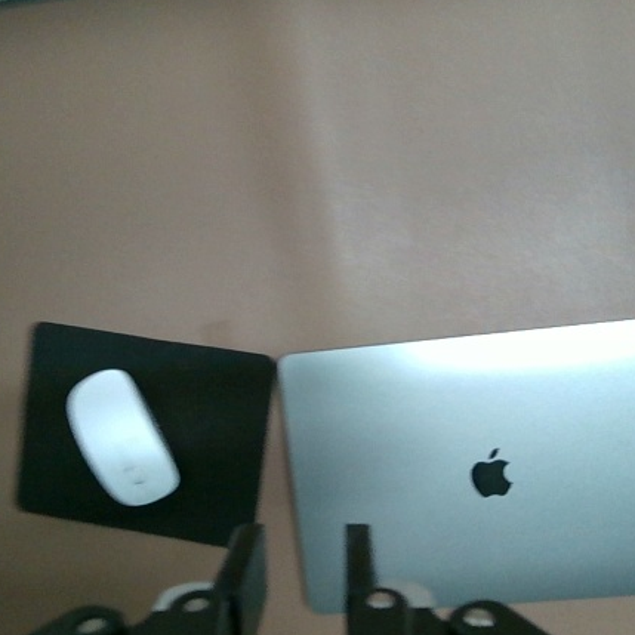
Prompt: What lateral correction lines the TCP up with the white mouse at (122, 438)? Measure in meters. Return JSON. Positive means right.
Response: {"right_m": -0.159}

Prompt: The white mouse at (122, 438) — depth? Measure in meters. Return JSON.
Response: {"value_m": 0.441}

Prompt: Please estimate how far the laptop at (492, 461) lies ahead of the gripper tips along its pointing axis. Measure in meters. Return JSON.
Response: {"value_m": 0.267}

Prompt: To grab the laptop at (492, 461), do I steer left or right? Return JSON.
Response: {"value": "right"}

